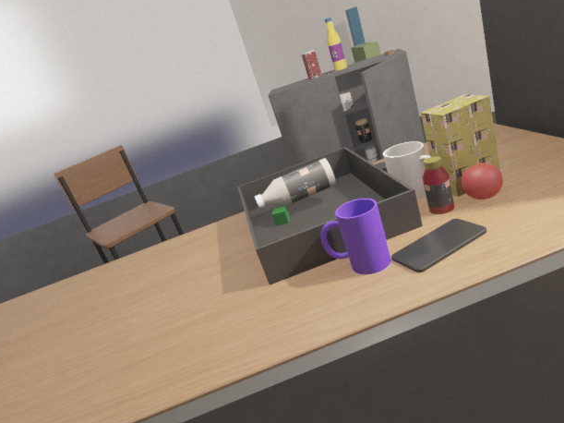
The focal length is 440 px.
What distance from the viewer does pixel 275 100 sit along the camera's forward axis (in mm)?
2035

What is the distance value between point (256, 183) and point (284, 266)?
397 mm

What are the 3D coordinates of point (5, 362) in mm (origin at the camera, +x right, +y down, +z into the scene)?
(-530, 289, 839)

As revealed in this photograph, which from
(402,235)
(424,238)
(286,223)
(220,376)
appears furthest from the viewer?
(286,223)

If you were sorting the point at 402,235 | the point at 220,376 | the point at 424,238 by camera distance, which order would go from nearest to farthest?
the point at 220,376 → the point at 424,238 → the point at 402,235

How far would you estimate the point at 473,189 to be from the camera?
79.4 centimetres

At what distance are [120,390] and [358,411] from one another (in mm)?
401

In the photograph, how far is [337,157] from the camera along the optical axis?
1.143 meters

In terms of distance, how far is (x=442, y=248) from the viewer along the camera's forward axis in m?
0.699

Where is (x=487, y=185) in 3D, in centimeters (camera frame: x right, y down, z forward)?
(36.8, -4.7, 77.9)

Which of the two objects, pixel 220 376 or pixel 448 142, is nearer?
pixel 220 376

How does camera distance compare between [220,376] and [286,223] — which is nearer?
[220,376]

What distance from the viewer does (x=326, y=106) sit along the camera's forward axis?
2.027m

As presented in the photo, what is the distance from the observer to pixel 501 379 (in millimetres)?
430

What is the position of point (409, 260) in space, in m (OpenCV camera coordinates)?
(0.204, 0.079, 0.698)

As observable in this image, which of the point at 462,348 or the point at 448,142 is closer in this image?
the point at 462,348

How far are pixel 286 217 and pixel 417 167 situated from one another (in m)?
0.304

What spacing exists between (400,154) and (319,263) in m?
0.330

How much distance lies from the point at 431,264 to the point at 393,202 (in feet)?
0.466

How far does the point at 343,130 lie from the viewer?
6.777 feet

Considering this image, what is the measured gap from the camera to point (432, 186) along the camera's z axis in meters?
0.798

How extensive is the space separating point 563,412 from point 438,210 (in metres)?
0.414

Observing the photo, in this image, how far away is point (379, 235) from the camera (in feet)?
2.285
